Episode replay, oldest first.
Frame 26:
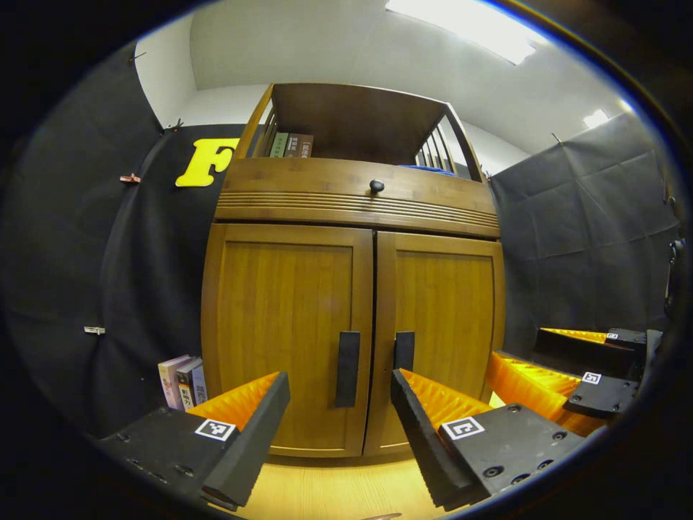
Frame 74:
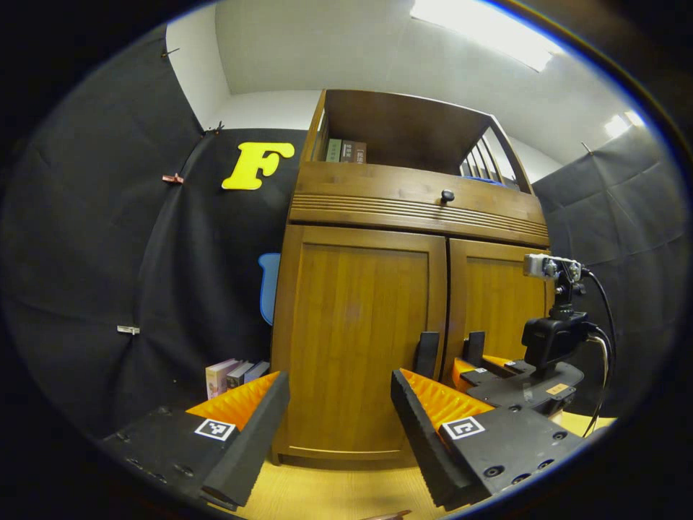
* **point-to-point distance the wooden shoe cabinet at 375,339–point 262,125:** 150.7 cm.
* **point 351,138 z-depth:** 78.9 cm.
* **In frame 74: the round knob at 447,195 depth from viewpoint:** 38.6 cm.
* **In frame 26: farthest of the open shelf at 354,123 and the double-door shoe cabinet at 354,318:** The open shelf.
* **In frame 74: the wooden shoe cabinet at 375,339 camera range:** 34.6 cm.
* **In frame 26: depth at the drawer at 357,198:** 39.4 cm.
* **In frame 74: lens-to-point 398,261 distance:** 37.7 cm.
